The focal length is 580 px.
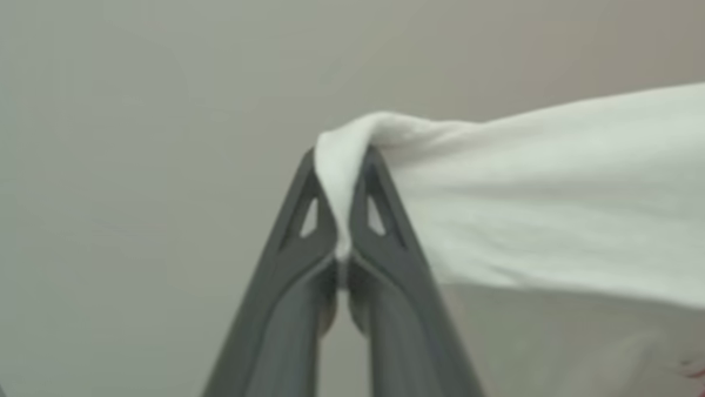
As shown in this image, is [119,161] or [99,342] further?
[99,342]

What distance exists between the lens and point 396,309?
0.074 meters

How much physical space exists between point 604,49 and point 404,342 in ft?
1.026

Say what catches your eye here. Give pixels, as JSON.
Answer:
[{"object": "garment", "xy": [659, 203]}]

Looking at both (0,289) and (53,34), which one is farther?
(0,289)

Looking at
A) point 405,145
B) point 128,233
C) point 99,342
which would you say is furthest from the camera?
point 99,342

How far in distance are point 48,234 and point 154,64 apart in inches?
5.45

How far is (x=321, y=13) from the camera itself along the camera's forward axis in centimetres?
30.0

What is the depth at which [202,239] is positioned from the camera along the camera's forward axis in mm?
370

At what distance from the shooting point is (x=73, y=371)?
1.389 ft

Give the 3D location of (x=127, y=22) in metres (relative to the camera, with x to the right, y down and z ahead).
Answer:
(-0.121, -0.094, 0.291)

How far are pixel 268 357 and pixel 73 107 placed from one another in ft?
0.961

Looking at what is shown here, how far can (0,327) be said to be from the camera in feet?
1.296

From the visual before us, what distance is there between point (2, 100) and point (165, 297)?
0.166 metres

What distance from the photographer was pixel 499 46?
1.054 feet

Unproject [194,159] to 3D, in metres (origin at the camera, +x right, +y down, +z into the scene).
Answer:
(-0.095, -0.024, 0.338)

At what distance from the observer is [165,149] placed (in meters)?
0.332

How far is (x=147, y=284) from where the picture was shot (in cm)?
38.7
